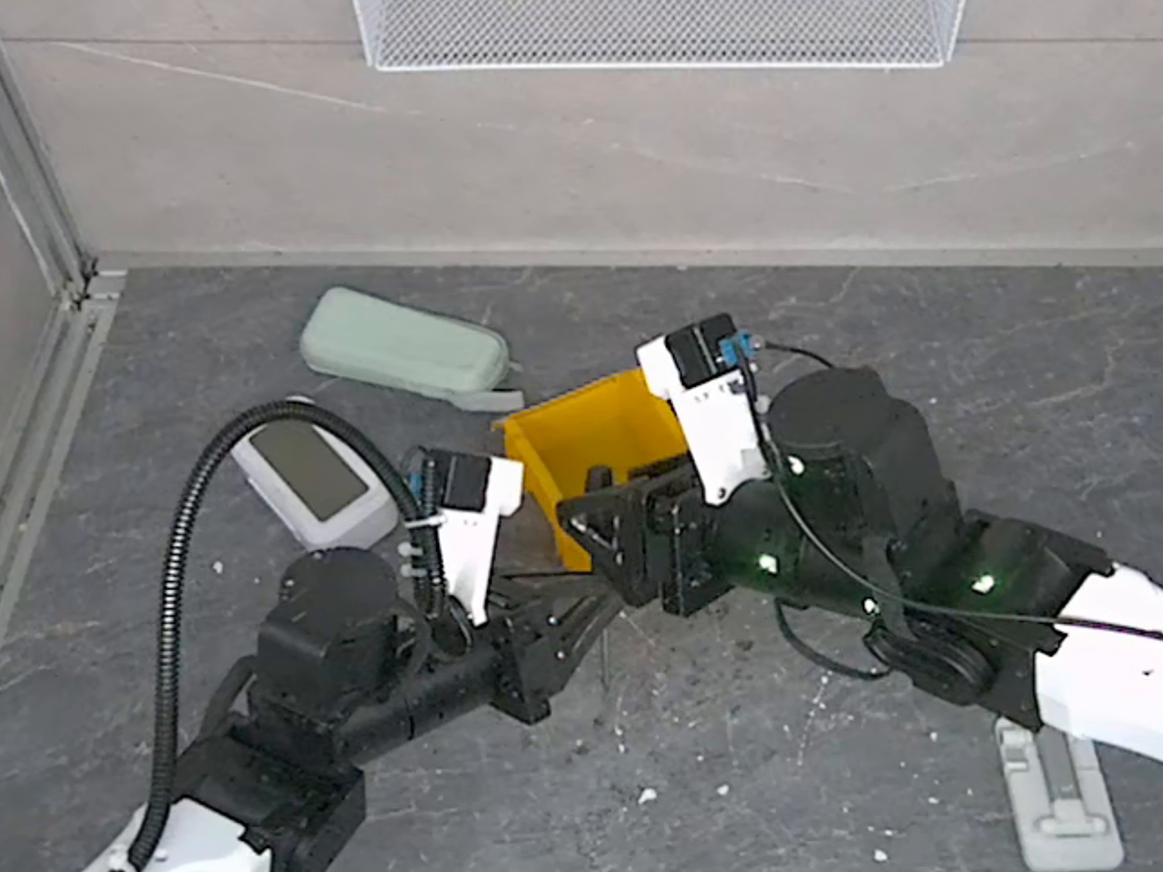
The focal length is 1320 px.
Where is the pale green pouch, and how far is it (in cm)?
(415, 348), 113.1 cm
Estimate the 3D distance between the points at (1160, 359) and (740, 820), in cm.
57.5
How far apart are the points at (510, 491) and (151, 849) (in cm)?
25.6
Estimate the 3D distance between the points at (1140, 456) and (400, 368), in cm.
62.6
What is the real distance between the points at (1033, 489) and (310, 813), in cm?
67.1
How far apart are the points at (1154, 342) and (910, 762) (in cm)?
48.0
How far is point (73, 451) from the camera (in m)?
1.103
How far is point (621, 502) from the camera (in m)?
0.677
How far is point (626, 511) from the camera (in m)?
0.679
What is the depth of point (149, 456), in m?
1.098
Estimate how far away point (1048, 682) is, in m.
0.554
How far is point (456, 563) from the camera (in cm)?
71.5
